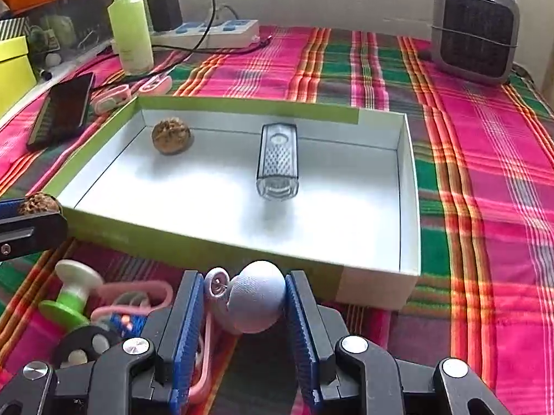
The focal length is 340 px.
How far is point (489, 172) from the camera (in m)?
0.224
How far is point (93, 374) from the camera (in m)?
0.065
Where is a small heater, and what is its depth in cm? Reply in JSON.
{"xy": [476, 25], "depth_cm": 29.6}
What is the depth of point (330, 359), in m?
0.072
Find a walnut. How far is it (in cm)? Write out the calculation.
Pixel: (171, 136)
Edge pixels: (158, 150), (184, 123)
Apparent span = sqrt((184 - 158)**2 + (150 - 123)**2) = 37 px
True span ~ 3.1 cm
Distance from the camera = focal length * true span / apparent span = 340 * 3.1 / 37 = 28.5 cm
